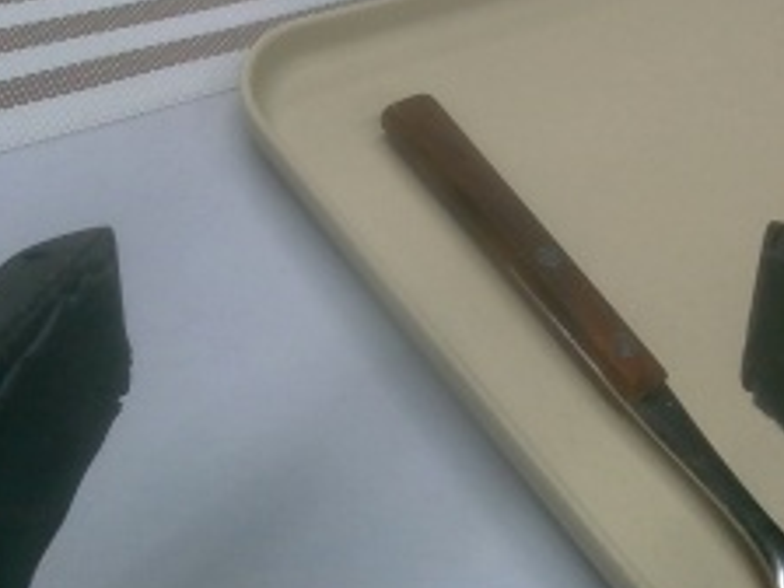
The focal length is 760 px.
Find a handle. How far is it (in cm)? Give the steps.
Location: (456, 173)
Edges: (396, 101), (646, 393)
Apparent span = √((646 − 396)² + (393 − 101)²) = 384 px
Actual span ≈ 9.9 cm
Distance = focal length × actual span ÷ apparent span = 760 × 9.9 ÷ 384 = 19.6 cm
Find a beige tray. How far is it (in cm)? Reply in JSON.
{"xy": [778, 61], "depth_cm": 28.4}
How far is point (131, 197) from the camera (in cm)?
19.1
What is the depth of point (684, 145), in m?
0.24
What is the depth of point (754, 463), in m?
0.17
